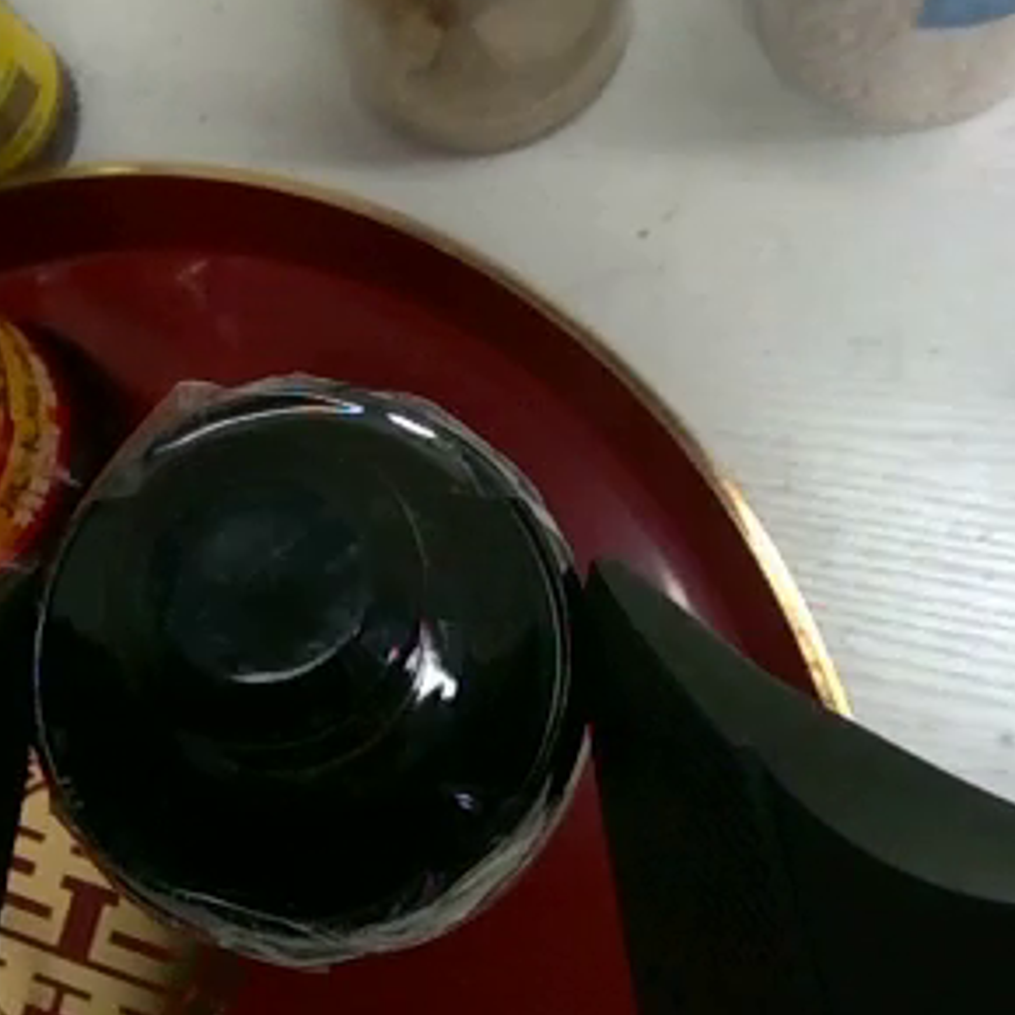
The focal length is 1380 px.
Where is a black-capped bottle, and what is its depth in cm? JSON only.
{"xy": [306, 705], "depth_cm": 12.3}
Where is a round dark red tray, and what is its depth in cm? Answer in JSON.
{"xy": [719, 495], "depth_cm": 24.4}
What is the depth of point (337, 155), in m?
0.306
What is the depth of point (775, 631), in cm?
24.4
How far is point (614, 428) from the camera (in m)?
0.266
